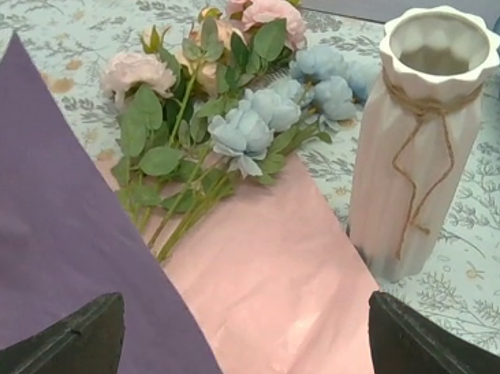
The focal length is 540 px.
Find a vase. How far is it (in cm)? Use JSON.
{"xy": [437, 52], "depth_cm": 35.1}
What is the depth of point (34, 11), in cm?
77.3
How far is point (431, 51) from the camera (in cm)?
35.2
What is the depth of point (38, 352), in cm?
9.8
